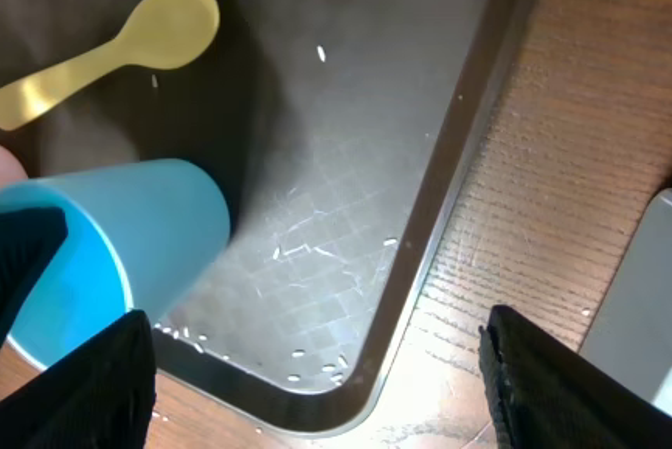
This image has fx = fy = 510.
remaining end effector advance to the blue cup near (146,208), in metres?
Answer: 0.099 metres
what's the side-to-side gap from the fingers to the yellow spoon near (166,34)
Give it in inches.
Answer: left 2.5 inches
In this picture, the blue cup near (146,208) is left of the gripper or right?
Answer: left
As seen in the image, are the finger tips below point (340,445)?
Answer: no
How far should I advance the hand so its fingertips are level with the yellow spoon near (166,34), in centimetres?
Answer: 15.5 centimetres
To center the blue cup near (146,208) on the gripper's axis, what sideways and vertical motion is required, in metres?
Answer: left 0.064 metres and down 0.025 metres
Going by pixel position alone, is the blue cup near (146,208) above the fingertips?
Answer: yes
